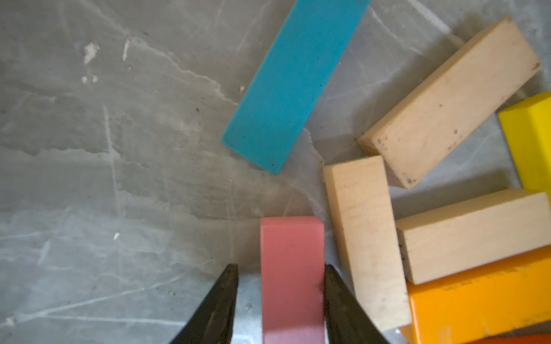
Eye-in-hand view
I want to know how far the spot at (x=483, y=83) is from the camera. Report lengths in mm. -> Its depth is about 91mm.
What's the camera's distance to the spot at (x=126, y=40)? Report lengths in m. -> It's 0.093m away.
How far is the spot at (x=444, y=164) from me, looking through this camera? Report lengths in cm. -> Approximately 10.6cm.
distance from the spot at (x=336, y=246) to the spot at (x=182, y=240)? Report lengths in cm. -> 7.9cm
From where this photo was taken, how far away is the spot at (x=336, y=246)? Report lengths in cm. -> 10.2cm, roughly.
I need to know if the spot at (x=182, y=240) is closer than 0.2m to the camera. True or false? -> True.
